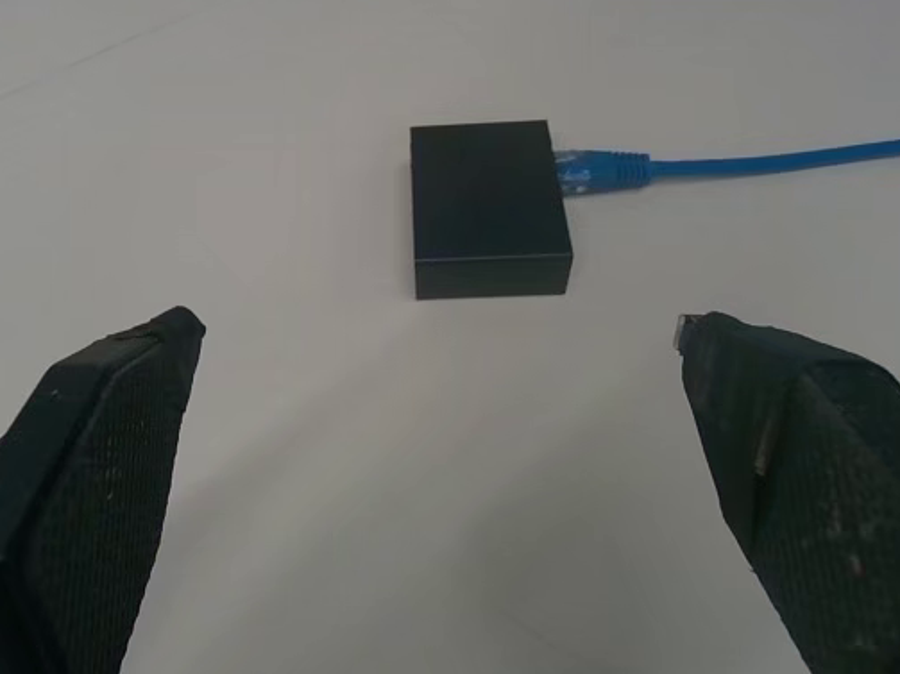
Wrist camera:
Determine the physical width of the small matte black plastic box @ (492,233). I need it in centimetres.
4.1 cm
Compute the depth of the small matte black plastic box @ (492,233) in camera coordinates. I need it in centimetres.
19.4 cm
